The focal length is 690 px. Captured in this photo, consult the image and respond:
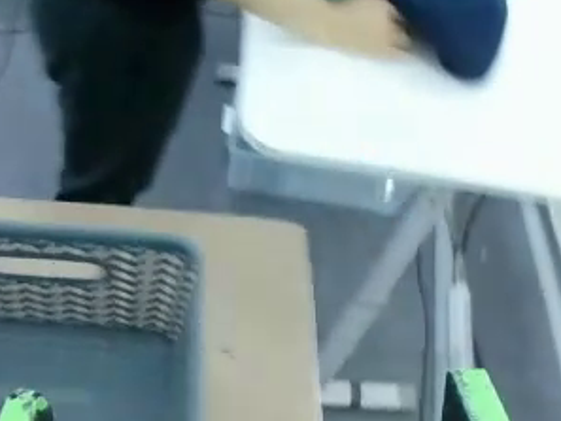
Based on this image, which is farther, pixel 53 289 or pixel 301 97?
pixel 301 97

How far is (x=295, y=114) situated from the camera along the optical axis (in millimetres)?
715

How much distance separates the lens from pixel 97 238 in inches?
17.66

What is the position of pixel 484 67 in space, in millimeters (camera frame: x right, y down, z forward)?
(253, -180, 817)

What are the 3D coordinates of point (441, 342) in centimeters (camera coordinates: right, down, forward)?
(34.2, 27.9, 141.5)

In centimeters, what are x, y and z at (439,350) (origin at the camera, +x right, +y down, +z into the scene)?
(33.6, 29.3, 140.5)

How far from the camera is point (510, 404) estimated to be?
4.446 feet

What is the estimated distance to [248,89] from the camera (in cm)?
72.3

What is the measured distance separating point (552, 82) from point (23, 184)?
111.2 centimetres

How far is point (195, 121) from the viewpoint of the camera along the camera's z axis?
5.638ft

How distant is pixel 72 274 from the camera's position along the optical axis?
1.559 ft

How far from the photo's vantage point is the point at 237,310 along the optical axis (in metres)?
0.594

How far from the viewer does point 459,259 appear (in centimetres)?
157.8

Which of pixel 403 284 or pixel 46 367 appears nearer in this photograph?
pixel 46 367

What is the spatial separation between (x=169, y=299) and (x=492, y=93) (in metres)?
0.524

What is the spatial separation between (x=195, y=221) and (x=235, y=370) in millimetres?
154

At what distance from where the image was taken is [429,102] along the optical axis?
787mm

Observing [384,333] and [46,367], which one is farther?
[384,333]

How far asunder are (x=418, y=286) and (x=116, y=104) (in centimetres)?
90.3

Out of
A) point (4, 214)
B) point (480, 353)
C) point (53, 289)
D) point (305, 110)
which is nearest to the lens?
point (53, 289)

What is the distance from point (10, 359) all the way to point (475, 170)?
19.97 inches

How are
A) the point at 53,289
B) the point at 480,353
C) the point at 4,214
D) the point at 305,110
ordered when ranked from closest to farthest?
the point at 53,289 < the point at 4,214 < the point at 305,110 < the point at 480,353

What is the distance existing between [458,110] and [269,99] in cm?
23.3
